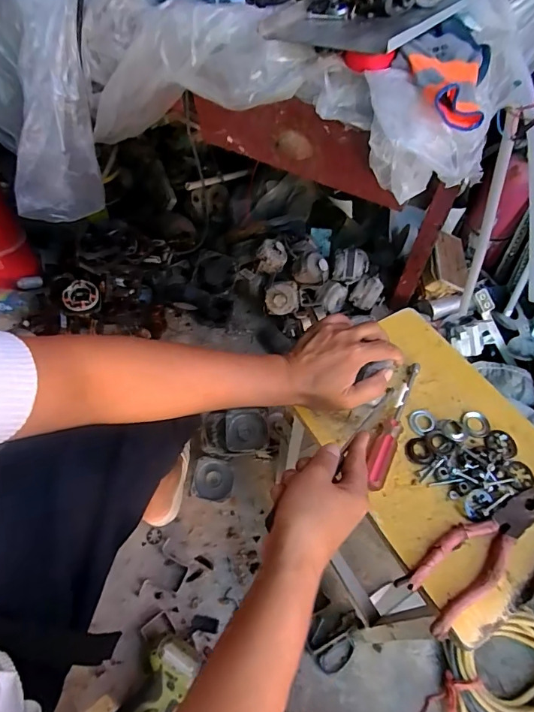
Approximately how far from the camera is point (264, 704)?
0.269 metres

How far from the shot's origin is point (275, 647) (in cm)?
28.5

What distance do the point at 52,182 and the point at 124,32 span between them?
24.3 centimetres

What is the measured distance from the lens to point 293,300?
105.4 centimetres

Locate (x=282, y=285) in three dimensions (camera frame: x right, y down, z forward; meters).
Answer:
(0.039, -0.178, 1.057)

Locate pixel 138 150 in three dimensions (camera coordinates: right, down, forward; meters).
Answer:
(-0.406, -0.651, 1.313)

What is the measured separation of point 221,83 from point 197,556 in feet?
2.600

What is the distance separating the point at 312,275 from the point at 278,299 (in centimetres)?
10.2

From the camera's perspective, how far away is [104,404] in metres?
0.350

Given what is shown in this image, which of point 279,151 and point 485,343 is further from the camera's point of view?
point 485,343

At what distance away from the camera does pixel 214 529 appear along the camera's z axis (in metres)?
0.864

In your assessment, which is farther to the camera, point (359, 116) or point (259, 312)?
point (259, 312)

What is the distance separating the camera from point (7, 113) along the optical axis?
2.320 feet

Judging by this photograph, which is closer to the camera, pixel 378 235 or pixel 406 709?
pixel 406 709

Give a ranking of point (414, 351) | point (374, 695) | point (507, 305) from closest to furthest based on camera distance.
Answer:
point (414, 351), point (374, 695), point (507, 305)

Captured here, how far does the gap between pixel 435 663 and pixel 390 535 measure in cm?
47.6

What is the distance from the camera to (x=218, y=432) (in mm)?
861

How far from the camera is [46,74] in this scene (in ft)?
1.938

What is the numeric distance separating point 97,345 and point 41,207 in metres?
0.437

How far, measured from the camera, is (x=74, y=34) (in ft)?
1.897

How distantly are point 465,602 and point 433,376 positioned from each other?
0.251 metres

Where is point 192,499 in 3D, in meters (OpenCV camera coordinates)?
(-0.151, 0.288, 0.880)

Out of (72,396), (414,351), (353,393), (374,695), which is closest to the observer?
(72,396)
